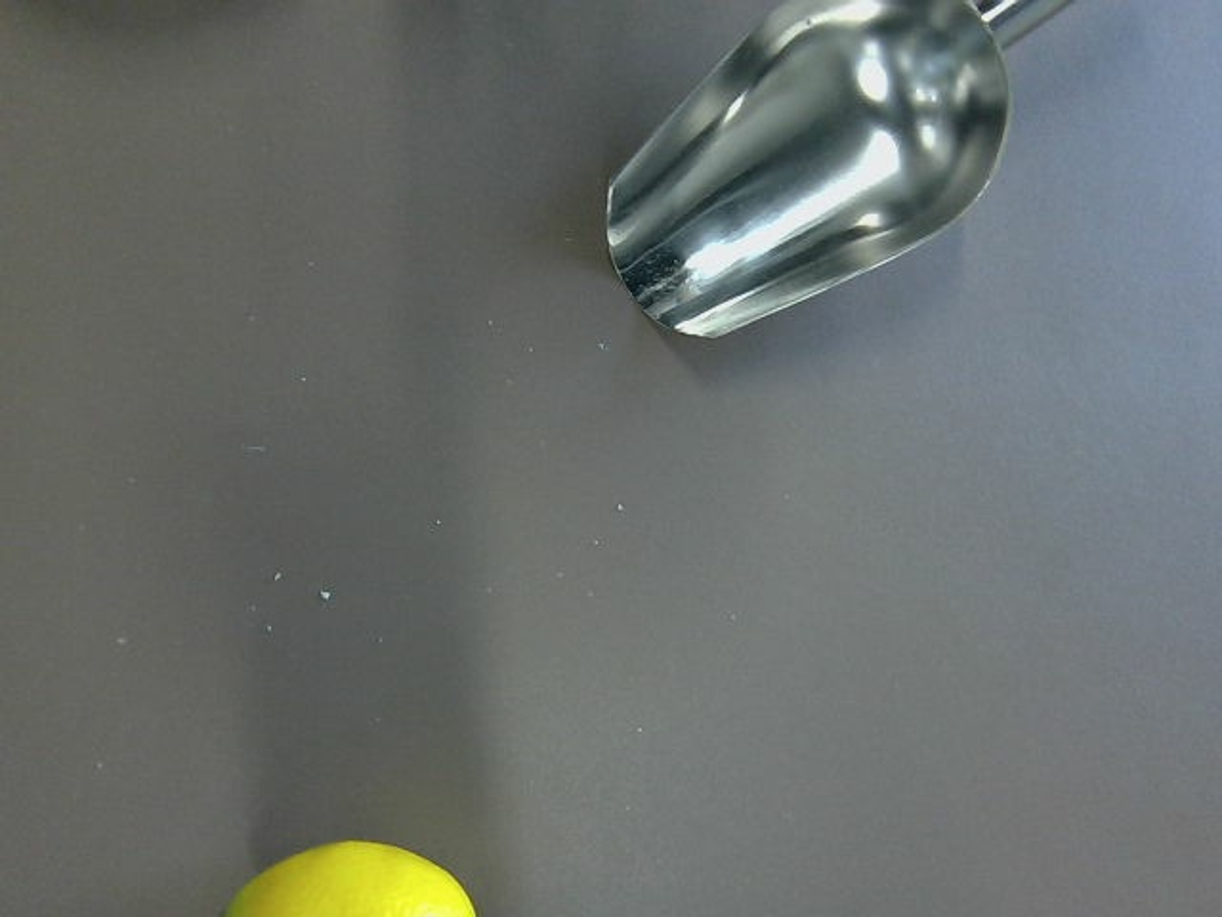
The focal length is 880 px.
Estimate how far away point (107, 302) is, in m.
0.339
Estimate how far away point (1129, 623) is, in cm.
34.9
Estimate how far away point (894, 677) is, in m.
0.347
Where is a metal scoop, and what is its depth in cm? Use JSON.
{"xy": [810, 165], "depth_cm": 31.7}
